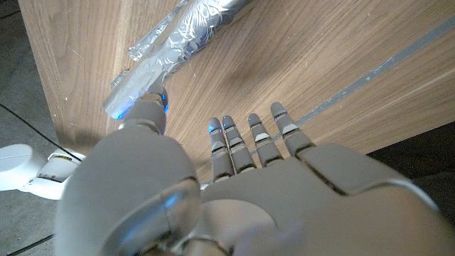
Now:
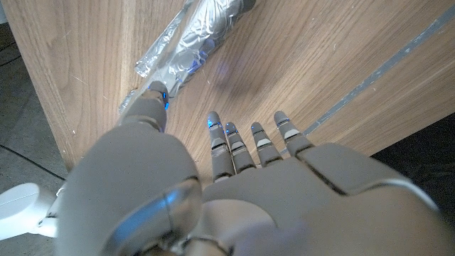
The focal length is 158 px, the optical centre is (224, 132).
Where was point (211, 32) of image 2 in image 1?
[194, 36]
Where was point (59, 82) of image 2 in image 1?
[57, 51]
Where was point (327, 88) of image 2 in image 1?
[299, 98]
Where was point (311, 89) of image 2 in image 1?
[286, 97]
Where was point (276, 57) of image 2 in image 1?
[256, 64]
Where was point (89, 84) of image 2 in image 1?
[85, 58]
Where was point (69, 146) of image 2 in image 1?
[60, 111]
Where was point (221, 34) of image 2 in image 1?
[203, 39]
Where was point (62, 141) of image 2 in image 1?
[54, 105]
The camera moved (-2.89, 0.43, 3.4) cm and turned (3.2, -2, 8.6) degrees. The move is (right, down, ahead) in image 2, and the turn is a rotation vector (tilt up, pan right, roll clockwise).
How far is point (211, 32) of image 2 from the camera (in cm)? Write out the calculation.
Same point in image 1: (194, 36)
Lens distortion: small, but non-square pixels can throw off triangulation
Depth ≈ 15.2 cm
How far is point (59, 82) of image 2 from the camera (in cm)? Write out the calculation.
Same point in image 1: (57, 51)
Lens distortion: small, but non-square pixels can throw off triangulation
Depth ≈ 22.5 cm
